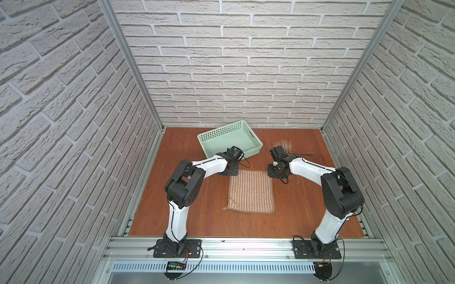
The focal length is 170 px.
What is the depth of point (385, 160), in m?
0.761
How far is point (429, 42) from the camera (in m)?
0.590
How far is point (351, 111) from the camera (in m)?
0.992
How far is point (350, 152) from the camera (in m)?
0.995
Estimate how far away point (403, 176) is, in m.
0.681
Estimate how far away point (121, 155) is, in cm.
83.7
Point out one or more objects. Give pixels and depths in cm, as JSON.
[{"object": "aluminium front rail", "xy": [252, 260], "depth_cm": 74.2}]
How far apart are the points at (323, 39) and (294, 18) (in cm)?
18.0
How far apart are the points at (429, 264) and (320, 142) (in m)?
0.708
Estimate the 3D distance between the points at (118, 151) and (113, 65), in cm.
39.4
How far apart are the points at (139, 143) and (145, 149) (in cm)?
8.7
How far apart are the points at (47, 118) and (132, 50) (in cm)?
54.5
